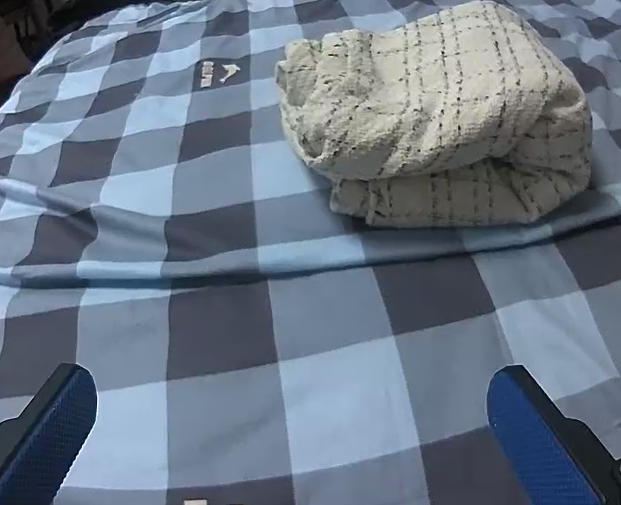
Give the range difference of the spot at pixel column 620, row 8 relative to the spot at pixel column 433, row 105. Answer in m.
About 0.328m.

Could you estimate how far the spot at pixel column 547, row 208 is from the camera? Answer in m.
About 0.348m.

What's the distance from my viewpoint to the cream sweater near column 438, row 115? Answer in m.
About 0.312m.

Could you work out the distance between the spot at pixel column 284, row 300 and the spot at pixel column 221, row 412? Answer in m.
About 0.095m.

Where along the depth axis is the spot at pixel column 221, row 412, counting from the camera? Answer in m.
About 0.294m.

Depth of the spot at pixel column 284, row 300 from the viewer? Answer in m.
About 0.346m.

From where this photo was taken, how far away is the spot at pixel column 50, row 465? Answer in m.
About 0.080m.

